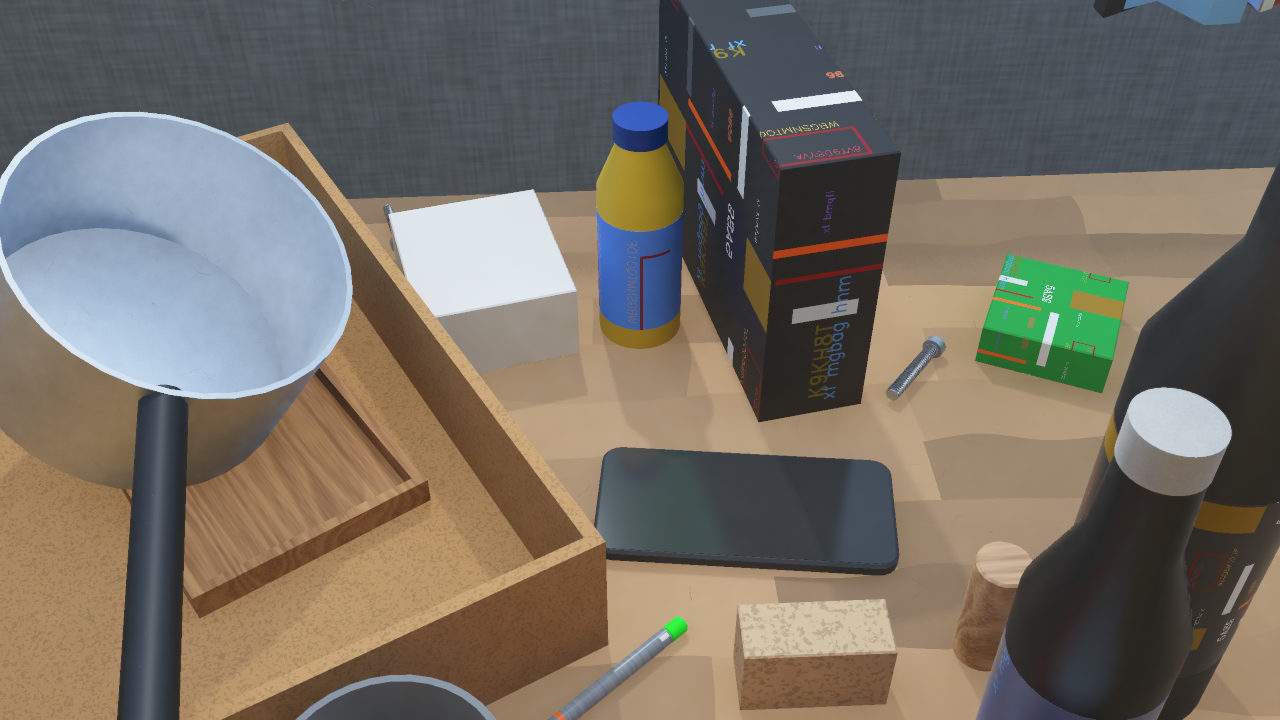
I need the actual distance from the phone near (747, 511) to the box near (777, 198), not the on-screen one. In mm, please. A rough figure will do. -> Roughly 161 millimetres.
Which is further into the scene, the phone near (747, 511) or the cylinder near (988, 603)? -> The phone is further.
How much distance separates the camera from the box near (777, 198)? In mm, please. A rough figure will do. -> Depth: 615 millimetres.
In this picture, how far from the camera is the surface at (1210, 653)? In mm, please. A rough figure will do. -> I'd say 538 millimetres.
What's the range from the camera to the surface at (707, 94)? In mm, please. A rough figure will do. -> I'd say 705 millimetres.
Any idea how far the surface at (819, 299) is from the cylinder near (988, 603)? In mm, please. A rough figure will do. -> Best guess: 182 millimetres.
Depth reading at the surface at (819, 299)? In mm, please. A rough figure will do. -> 664 millimetres, roughly.
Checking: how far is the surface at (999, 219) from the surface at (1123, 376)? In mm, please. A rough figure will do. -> They're about 161 millimetres apart.
